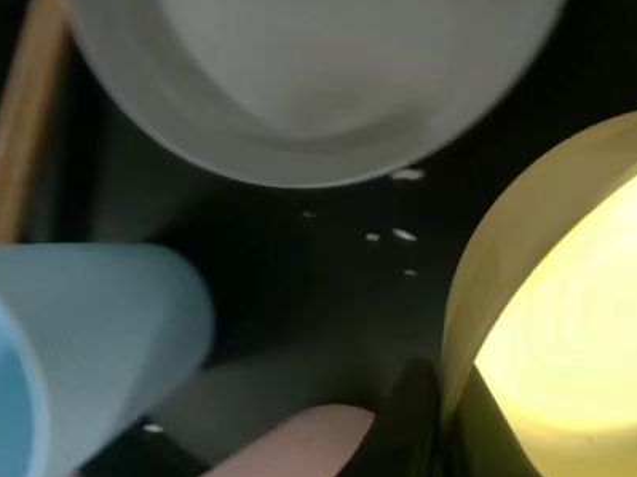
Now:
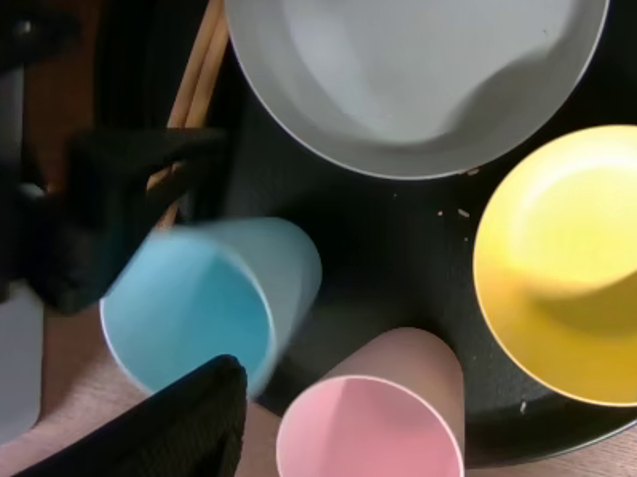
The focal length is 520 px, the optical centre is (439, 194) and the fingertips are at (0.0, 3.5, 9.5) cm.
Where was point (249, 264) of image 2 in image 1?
[11, 307]
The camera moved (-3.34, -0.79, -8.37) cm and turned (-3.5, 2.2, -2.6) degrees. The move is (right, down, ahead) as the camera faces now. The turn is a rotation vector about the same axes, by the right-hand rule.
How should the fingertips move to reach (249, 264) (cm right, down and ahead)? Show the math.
Match in image 1: (11, 307)
Lens distortion: small
With the camera's turn undone = (11, 307) rotated by (3.5, -2.2, 2.6) degrees = (-23, 257)
Parallax in x = -23 − 249 = -272 px
Pixels from centre = -23 − 439 = -462 px
Depth = (focal length × move right − pixels from centre × move ahead) / parallax = (520 × (-3.34) − (-462) × (-8.37)) / (-272) = (-1736.8 − 3866.94) / (-272) = -5603.74 / (-272) = 20.6 cm
Right of the camera = (x − centre x) × depth / focal length = (249 − 439) × 20.6 / 520 = -7.5 cm
Down from the camera = (y − centre y) × depth / focal length = (264 − 194) × 20.6 / 520 = 2.8 cm
Offset = (right, down, depth) − fingertips = (-7.5, 2.8, 20.6) − (0.0, 3.5, 9.5) = (-7.5, -0.7, 11.1) cm
Would the fingertips close on that exact spot? no
